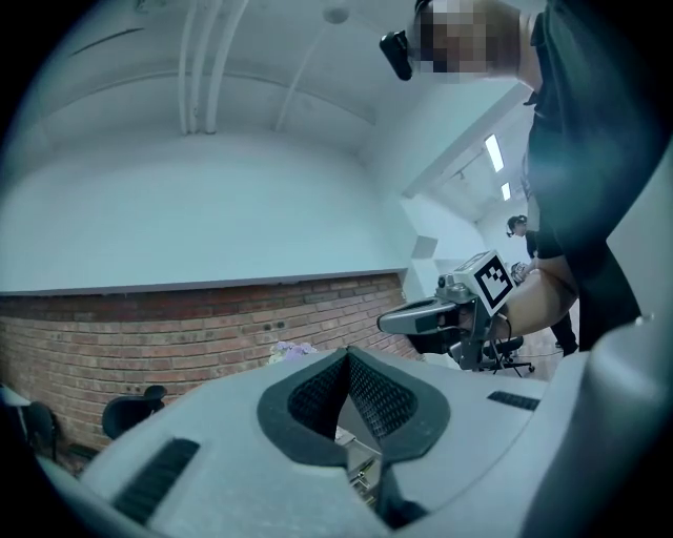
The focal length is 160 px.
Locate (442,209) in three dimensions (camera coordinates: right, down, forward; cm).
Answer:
(197.8, -116.3, 266.7)

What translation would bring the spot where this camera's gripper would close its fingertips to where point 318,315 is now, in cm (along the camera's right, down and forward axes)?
(-13.6, 21.9, 79.6)

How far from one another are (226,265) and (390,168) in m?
1.71

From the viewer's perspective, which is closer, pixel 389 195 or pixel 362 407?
pixel 362 407

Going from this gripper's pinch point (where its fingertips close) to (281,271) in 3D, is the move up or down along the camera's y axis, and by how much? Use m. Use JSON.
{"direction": "up", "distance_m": 0.042}

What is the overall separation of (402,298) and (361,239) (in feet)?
2.08

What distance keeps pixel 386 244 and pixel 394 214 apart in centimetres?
31.4

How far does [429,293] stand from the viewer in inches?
47.70

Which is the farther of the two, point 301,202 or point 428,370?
point 301,202

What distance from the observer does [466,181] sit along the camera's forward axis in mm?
2601

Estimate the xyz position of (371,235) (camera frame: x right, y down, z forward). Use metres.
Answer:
(0.254, -0.270, 1.243)

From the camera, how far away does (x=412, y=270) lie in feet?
4.19

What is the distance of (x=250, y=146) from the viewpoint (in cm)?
103.4

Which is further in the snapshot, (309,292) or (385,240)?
(385,240)

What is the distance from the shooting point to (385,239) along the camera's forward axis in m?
1.32

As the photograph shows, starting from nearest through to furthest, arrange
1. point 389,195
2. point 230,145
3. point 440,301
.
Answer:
point 440,301
point 230,145
point 389,195

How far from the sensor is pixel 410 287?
1.30 meters

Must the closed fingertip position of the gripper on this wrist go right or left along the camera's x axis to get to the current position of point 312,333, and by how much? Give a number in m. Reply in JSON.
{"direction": "left", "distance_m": 0.159}

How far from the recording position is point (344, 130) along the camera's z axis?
4.963 ft

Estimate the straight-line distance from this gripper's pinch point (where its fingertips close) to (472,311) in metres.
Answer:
0.16

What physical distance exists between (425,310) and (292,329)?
0.77m

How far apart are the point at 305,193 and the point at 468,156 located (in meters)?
3.05

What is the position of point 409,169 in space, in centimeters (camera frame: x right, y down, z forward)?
(67.0, -96.4, 131.5)

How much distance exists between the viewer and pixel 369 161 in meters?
1.70

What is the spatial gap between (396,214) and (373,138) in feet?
3.67

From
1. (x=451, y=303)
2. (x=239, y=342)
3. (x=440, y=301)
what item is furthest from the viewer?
(x=239, y=342)

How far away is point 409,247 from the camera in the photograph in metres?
1.27
